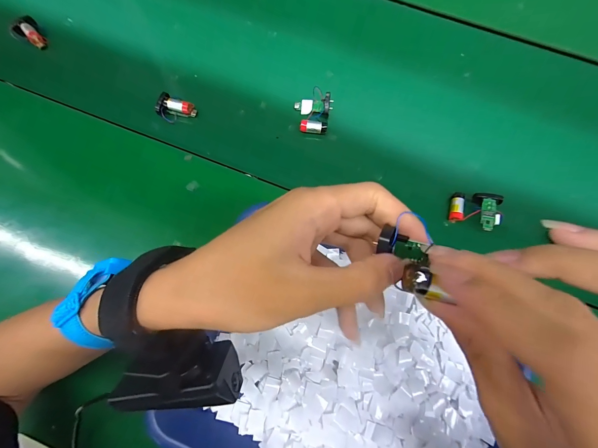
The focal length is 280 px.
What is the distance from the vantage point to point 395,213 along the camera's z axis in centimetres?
15.4

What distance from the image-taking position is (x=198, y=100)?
41.6 centimetres

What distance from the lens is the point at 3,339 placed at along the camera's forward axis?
206 mm

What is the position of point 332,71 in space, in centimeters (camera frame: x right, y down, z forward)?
(5.3, -23.8, 44.2)

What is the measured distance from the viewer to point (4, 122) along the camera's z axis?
452mm

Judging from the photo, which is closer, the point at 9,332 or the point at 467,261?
the point at 467,261

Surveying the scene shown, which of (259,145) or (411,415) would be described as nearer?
(411,415)

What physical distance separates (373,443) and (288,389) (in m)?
0.090

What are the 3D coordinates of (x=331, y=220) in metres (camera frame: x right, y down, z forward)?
(0.016, -0.002, 0.140)

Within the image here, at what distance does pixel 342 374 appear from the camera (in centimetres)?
27.7

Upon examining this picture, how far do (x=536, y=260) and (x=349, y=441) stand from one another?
24.5 centimetres

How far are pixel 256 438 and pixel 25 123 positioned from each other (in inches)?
23.22

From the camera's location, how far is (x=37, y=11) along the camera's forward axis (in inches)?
17.87

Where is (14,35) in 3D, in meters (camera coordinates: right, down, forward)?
(-0.427, -0.283, 0.426)

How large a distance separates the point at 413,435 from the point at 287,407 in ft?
0.398

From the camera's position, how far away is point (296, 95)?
1.379ft

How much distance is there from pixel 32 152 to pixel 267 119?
1.435ft

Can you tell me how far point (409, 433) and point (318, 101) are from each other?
409 millimetres

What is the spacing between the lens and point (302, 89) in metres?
0.425

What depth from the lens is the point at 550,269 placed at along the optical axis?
4.40 inches

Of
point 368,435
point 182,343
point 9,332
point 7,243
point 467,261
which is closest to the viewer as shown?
point 467,261

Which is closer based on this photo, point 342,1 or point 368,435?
point 368,435

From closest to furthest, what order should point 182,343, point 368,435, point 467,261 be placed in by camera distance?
point 467,261
point 182,343
point 368,435
